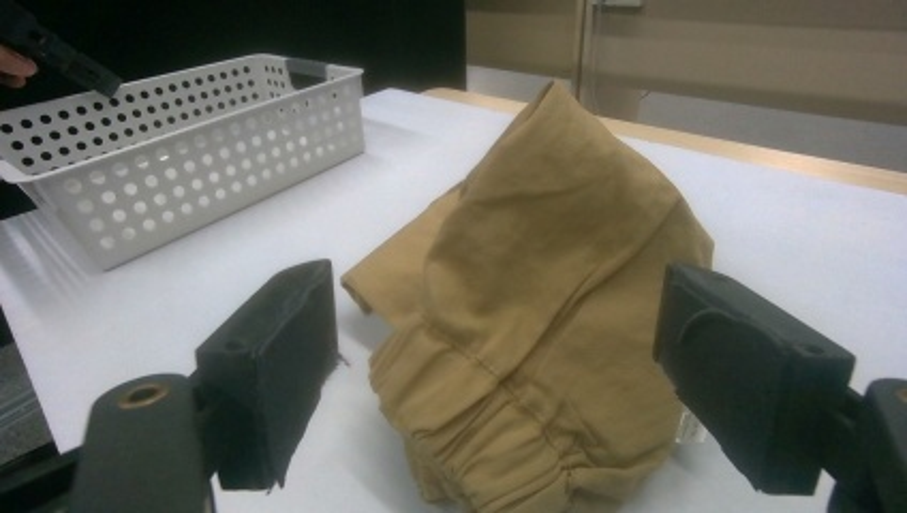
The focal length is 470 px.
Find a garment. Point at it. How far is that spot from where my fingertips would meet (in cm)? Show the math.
Where the fingertips would meet: pixel (489, 283), depth ≈ 11.2 cm
Garment: pixel (535, 278), depth ≈ 19.2 cm
Forward = object depth - fingertip depth = 19.2 - 11.2 = 8.0 cm
Right of the fingertips ≈ 2.5 cm
Down from the fingertips ≈ 0.3 cm
Straight-line distance = √(forward² + right² + down²) = √(8.0² + 2.5² + 0.3²) = 8.4 cm
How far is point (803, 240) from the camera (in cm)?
32.0
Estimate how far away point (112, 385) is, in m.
0.256
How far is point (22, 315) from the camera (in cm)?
31.3
